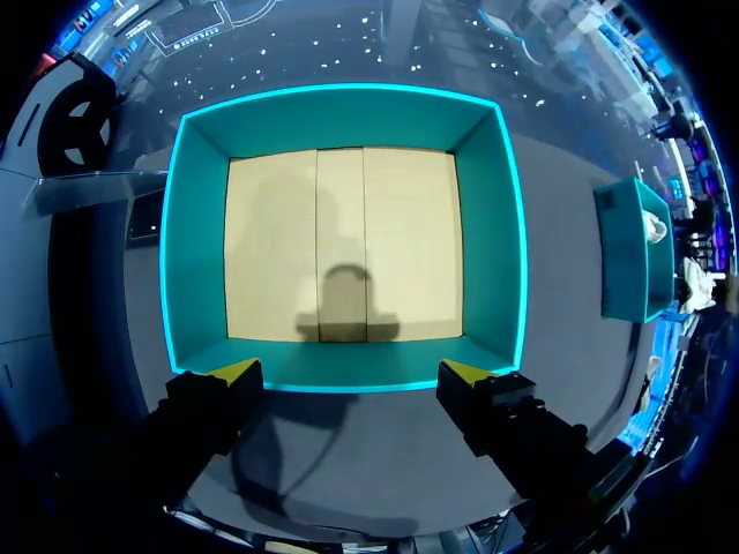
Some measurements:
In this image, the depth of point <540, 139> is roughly 343 millimetres.
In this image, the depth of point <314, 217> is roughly 328 millimetres.
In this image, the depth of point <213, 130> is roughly 230 millimetres.
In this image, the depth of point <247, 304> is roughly 329 millimetres.
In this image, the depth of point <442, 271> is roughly 338 millimetres.
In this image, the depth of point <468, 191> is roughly 306 millimetres.
